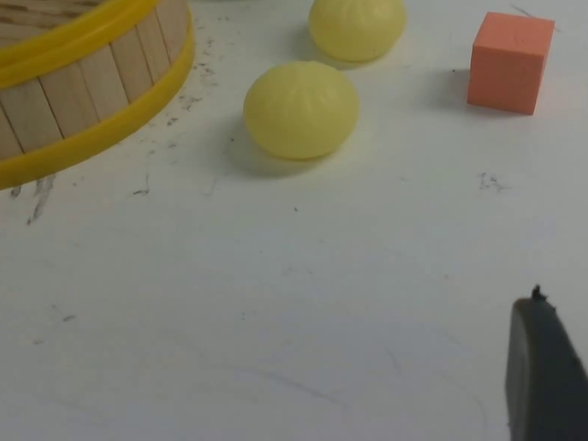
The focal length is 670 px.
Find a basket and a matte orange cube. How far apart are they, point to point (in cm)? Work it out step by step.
Basket: pixel (13, 73), depth ≈ 28.7 cm
Matte orange cube: pixel (513, 41), depth ≈ 32.6 cm
Difference across the image ≈ 22.2 cm
Depth difference = 32.6 - 28.7 = 3.9 cm
Straight-line distance = √(difference across the image² + depth difference²) = √(22.2² + 3.9²) = 22.5 cm
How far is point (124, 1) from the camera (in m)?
0.314
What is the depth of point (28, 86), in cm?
29.3
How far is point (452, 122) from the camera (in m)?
0.340
